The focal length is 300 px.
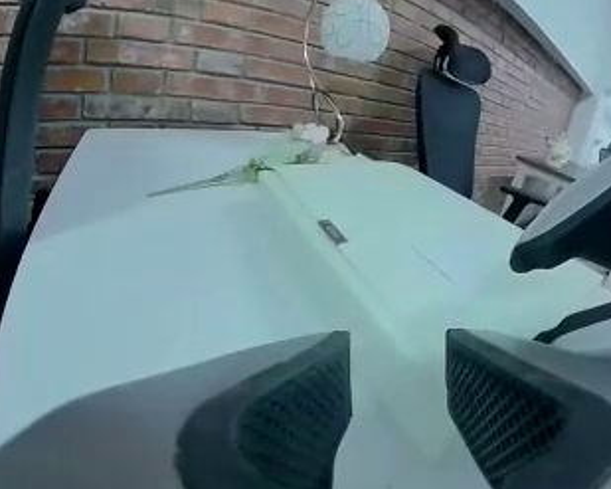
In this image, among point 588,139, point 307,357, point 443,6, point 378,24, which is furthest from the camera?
point 588,139

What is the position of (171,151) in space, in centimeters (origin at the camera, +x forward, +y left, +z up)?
(53.3, 25.0, 15.9)

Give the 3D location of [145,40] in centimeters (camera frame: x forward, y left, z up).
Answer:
(55.4, 37.4, 41.1)

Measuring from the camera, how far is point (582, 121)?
1716mm

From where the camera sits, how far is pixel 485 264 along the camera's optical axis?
229 mm

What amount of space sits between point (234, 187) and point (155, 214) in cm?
12.5

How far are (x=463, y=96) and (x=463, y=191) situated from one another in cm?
35.8

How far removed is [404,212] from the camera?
0.301m

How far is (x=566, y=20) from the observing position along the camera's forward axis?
2.963ft

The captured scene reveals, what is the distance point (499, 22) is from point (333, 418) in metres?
1.555

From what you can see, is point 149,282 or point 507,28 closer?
point 149,282

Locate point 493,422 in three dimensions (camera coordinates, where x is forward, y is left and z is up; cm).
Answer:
(7.0, -4.9, -5.4)

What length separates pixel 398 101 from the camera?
92.9 centimetres

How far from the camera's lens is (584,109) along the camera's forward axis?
166.9cm

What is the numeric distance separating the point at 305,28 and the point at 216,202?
57.5cm

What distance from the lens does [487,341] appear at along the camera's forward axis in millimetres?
82

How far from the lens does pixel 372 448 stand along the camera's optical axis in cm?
15.7

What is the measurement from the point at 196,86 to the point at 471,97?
90.6 cm

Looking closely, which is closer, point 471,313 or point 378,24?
point 471,313

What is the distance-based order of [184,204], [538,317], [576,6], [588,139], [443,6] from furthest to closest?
[588,139] → [576,6] → [443,6] → [184,204] → [538,317]

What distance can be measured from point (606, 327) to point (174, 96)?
80.2 centimetres

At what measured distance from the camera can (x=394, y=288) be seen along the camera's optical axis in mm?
196

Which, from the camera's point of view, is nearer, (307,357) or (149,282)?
(307,357)
